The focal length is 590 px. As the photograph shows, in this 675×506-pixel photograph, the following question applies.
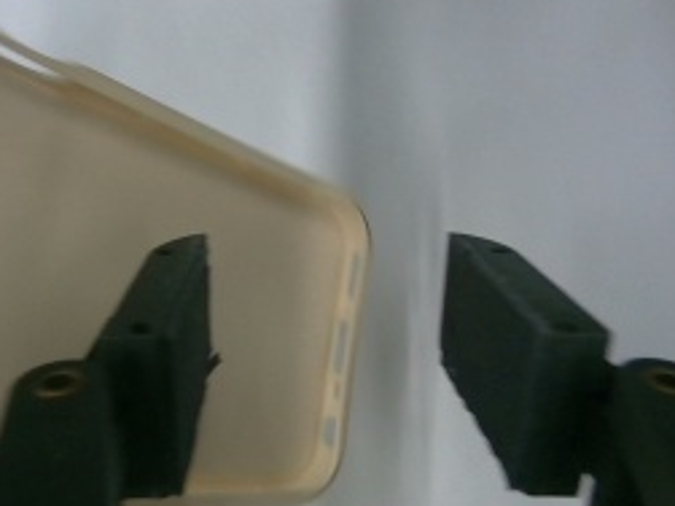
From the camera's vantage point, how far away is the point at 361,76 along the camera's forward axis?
0.237 meters

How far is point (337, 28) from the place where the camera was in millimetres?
246

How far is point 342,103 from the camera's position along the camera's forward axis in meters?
0.236

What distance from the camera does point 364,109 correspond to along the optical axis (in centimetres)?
23.4

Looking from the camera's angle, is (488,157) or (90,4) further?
(90,4)

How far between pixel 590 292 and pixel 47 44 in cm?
27.7

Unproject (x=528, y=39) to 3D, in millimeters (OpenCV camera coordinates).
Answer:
(71, -80, 224)

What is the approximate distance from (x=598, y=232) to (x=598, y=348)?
0.457 feet

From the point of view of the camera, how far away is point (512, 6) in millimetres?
229

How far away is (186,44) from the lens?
0.869ft

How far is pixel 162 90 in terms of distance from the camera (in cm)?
26.2

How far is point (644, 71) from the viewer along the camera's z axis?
0.690 ft

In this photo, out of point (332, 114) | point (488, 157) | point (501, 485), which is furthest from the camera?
point (332, 114)

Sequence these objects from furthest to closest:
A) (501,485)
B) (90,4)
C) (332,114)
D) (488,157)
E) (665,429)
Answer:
(90,4) > (332,114) > (488,157) > (501,485) > (665,429)

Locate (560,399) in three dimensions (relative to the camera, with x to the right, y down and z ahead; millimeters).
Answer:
(27, 18, 75)

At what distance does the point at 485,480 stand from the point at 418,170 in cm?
10.8

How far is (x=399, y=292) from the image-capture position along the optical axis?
211 mm

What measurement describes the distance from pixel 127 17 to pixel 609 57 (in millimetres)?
215

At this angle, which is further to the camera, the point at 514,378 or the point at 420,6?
the point at 420,6

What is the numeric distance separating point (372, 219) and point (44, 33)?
8.19 inches

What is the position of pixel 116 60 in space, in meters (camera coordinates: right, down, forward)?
(-0.108, -0.094, 0.274)

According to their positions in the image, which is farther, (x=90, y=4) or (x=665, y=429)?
(x=90, y=4)

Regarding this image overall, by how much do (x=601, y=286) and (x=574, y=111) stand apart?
6.3 centimetres
